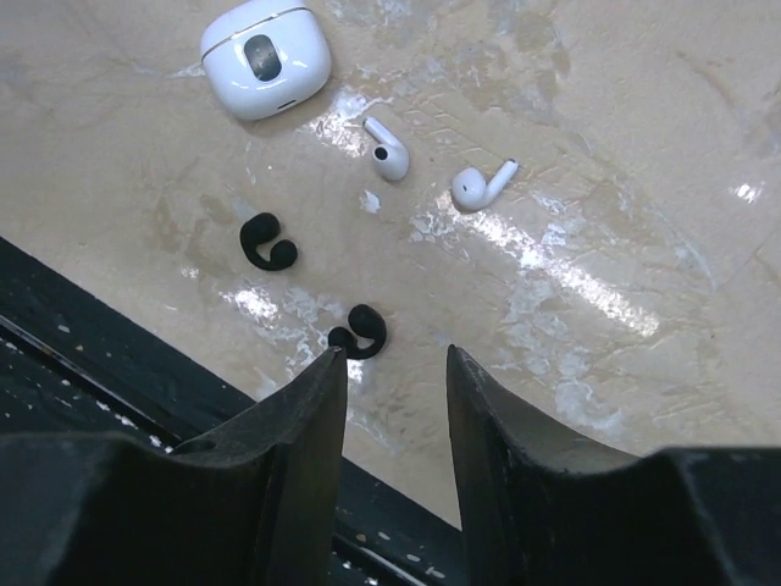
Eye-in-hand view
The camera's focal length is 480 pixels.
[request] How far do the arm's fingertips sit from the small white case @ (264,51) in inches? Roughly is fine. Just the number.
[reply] 6
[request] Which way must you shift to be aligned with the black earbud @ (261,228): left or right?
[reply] left
